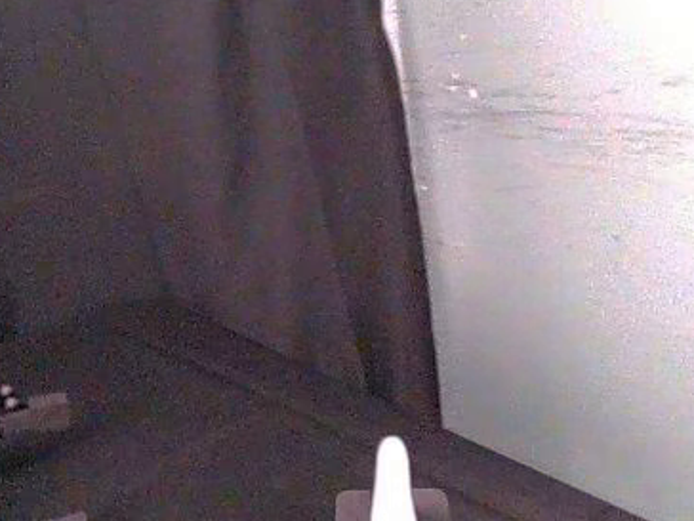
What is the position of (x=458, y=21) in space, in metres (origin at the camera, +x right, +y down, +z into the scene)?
(0.113, -0.242, 0.754)

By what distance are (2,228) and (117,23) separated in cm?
23.0

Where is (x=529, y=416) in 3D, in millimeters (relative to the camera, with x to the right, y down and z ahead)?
(214, 184, 893)

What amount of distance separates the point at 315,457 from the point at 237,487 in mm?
57

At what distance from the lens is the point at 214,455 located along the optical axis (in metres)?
0.551

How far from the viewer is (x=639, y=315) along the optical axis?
0.731m

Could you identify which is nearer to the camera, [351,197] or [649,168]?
[649,168]

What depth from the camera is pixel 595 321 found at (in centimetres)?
77.2

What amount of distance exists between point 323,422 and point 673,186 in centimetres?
36.8

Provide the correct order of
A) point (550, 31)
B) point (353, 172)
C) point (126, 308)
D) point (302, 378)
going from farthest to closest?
point (353, 172) > point (126, 308) > point (550, 31) > point (302, 378)

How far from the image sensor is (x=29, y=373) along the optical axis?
68.9 cm

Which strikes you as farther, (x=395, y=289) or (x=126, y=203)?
(x=395, y=289)

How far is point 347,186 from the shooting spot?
860 mm

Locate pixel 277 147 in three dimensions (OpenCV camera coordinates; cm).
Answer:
(-7.7, -12.5, 82.8)

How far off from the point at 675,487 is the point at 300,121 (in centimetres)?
54.9

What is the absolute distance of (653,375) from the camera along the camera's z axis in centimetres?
74.7

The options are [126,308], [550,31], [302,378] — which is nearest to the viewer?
[302,378]

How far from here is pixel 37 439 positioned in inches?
23.68

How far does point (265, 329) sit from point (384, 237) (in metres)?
0.177

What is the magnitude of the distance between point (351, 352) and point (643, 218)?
405 mm

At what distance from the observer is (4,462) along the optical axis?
0.583 meters

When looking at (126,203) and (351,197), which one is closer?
(126,203)

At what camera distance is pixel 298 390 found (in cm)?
60.0
